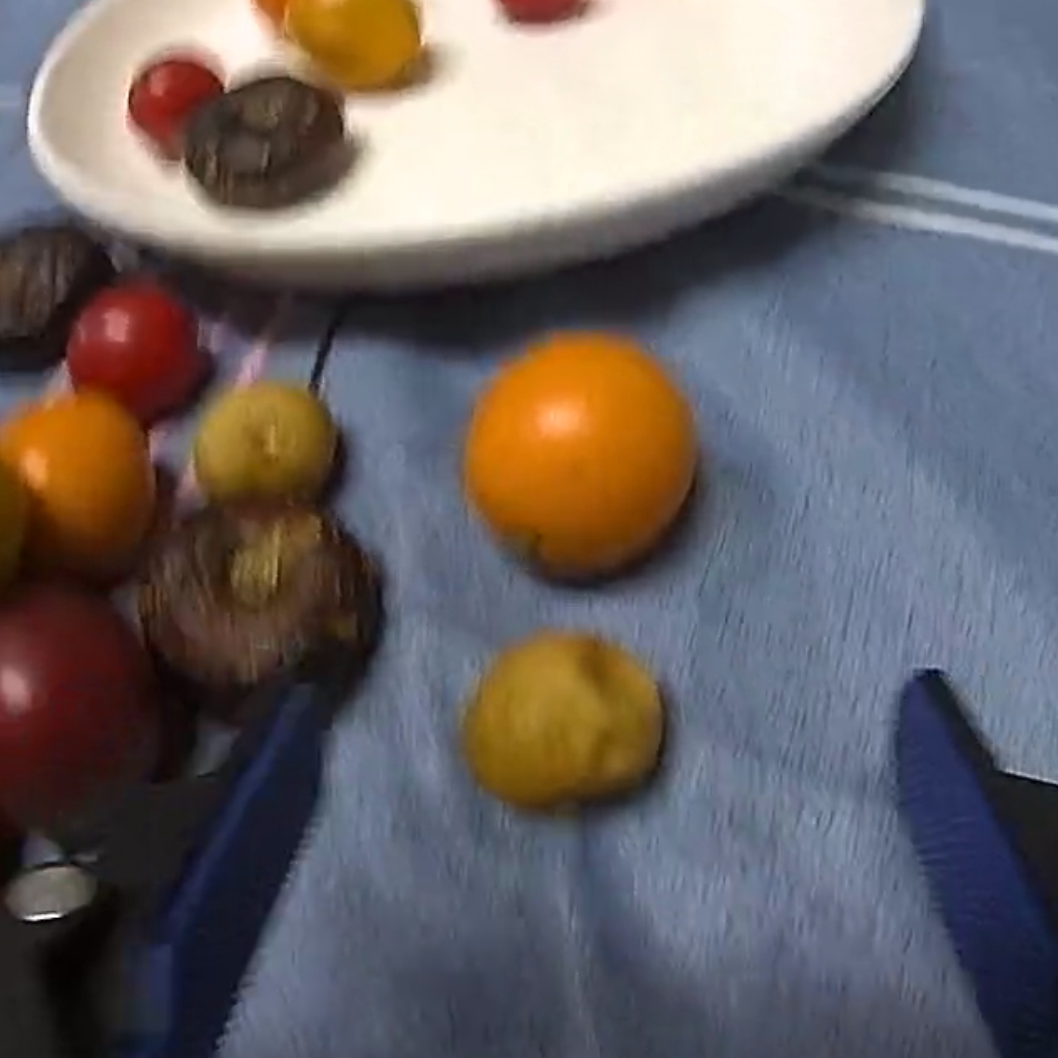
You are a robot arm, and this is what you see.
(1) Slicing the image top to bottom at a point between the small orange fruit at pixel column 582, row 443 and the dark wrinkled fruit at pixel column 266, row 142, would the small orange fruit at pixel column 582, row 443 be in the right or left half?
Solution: Right.
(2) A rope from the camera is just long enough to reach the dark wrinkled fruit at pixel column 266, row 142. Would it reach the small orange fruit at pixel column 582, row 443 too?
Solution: Yes.
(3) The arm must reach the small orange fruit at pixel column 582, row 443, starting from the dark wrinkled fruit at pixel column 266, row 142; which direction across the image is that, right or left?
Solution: Right.
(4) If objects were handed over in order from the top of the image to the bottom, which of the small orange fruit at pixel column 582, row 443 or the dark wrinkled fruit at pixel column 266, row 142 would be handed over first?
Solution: The dark wrinkled fruit.
